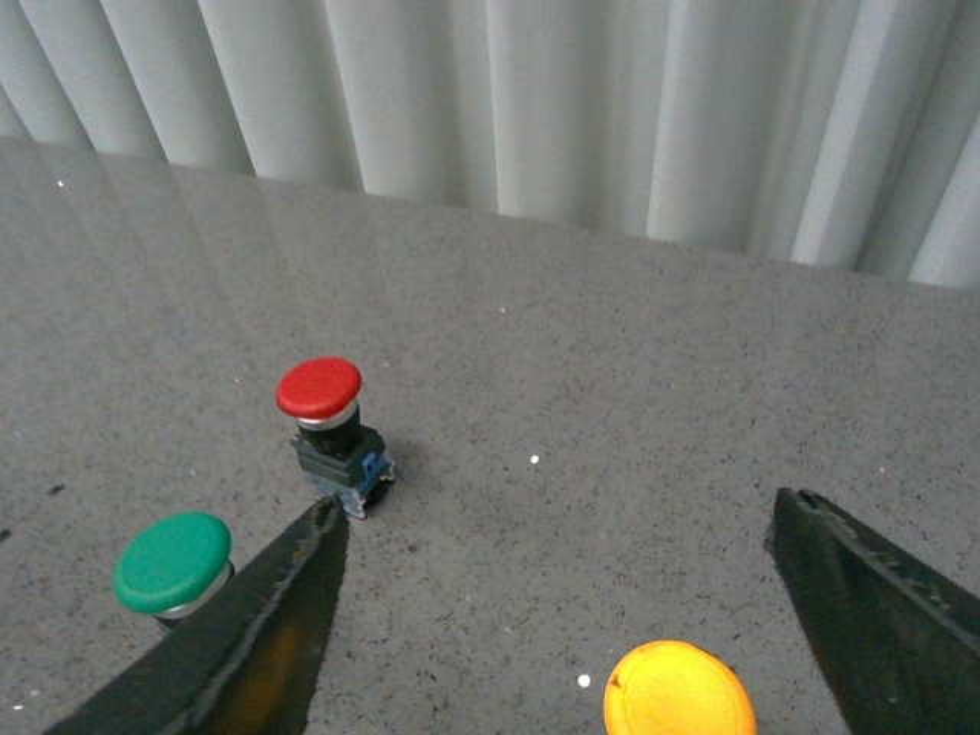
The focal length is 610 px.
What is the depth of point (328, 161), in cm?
62.6
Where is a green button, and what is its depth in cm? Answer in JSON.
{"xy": [172, 562], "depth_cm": 20.0}
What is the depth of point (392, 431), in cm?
35.7
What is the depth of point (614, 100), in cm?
49.7
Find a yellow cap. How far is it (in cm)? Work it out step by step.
Position in the image: (668, 688)
Endpoints: (607, 687), (741, 687)
Apparent span = 741 - 607 = 134 px
True span ≈ 3.5 cm
Distance from the camera = focal length × true span / apparent span = 610 × 3.5 / 134 = 15.9 cm
